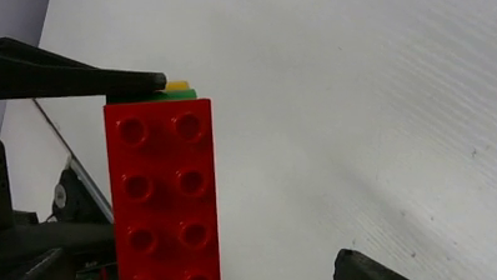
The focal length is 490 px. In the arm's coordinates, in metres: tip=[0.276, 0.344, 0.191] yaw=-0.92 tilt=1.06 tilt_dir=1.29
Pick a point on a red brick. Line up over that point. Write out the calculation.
Red brick: at (163, 206)
Going straight down, the gripper lands at: (210, 257)
Error right in the picture ≈ -0.008 m
Error up in the picture ≈ 0.015 m
Picture right, in the arm's axes = (cos(yaw), sin(yaw)) = (cos(-0.92), sin(-0.92)) = (0.606, -0.796)
Picture up, in the arm's axes = (-sin(yaw), cos(yaw)) = (0.796, 0.606)
Move = error right × picture right + error up × picture up = -0.008 × (0.606, -0.796) + 0.015 × (0.796, 0.606) = (0.007, 0.015) m
Goal = tip + move = (0.276, 0.344) + (0.007, 0.015) = (0.283, 0.359) m
Distance to move = √(0.007² + 0.015²) = 0.017 m
Lined up to begin with (within 0.02 m)? 0.017 < 0.02, so yes
